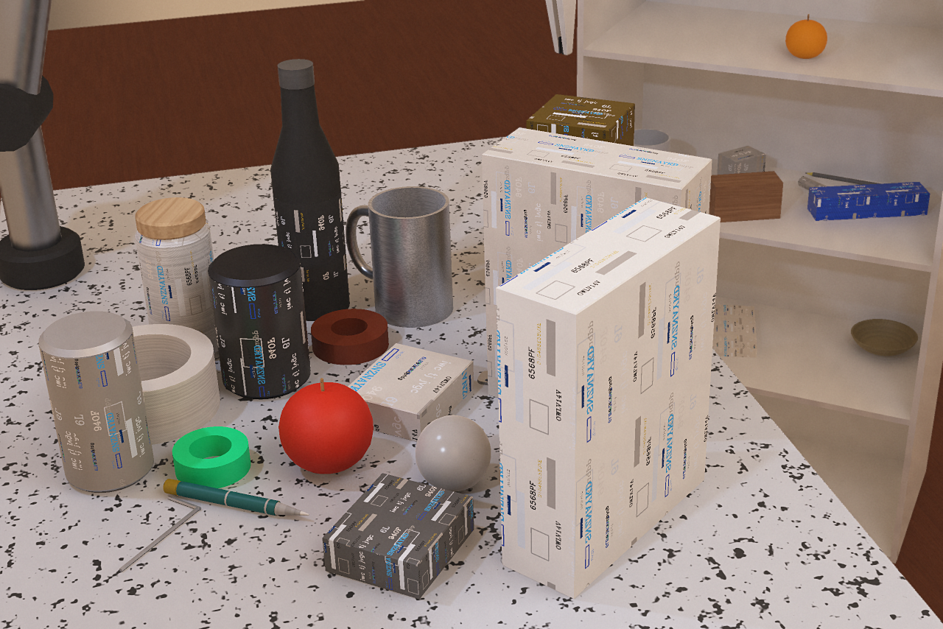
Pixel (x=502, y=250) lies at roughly 41.7 inches from the camera.
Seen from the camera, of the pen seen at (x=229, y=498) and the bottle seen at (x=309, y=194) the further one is the bottle.
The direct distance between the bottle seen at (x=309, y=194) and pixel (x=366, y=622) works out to 17.2 inches.
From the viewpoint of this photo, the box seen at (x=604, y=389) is 33.7 inches away.
